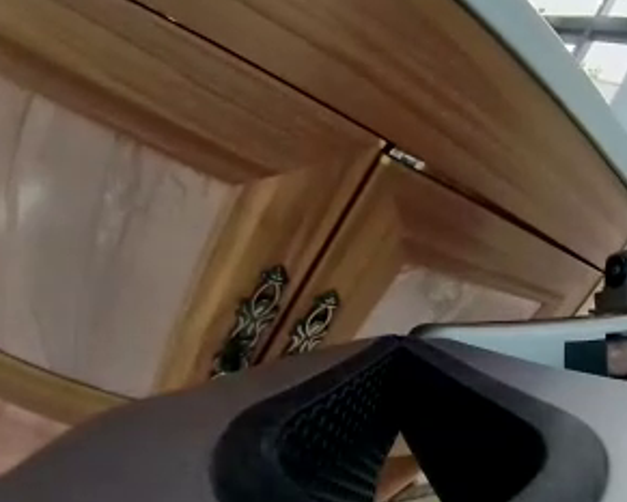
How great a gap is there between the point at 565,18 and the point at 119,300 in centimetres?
458.2

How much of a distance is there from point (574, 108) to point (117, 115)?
0.233m

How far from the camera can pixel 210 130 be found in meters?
0.130

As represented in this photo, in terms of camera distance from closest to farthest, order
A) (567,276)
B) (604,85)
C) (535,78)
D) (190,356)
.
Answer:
(535,78), (190,356), (567,276), (604,85)

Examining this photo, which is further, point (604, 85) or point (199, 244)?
point (604, 85)

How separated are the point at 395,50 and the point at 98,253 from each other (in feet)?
0.557

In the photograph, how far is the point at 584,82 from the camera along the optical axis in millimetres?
125

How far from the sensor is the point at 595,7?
2063mm

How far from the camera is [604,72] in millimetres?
2027

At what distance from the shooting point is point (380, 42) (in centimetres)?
11.4

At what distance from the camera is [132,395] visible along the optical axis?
217 millimetres

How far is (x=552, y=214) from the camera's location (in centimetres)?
18.1

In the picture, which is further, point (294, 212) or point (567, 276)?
point (567, 276)

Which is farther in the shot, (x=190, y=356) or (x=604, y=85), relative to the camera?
(x=604, y=85)

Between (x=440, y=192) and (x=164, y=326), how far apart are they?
0.169 metres

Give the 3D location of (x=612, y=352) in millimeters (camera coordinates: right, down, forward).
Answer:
(102, 43, 86)

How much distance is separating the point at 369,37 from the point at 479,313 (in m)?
0.210

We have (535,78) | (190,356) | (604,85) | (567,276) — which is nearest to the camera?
(535,78)

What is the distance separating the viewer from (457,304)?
0.218m

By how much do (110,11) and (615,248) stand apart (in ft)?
1.286

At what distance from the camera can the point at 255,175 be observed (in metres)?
0.144

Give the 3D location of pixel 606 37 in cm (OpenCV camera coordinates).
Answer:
(292.4, -209.3, 195.2)

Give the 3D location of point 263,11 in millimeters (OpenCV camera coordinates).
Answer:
(-23, -89, 105)
